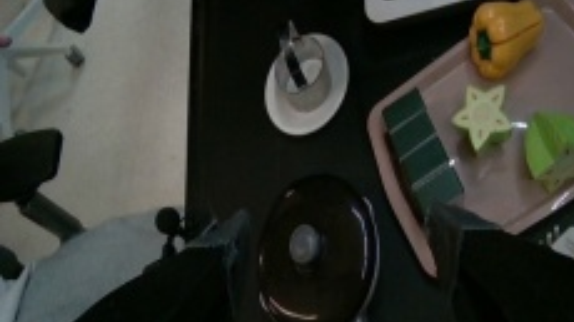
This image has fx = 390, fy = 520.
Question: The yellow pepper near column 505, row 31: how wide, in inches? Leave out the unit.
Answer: 2.4

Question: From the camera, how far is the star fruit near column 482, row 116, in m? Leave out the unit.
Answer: 0.345

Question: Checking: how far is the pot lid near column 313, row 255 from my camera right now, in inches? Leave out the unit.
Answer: 12.9

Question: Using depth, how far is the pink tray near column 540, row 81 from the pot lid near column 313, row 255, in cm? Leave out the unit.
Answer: 24.6

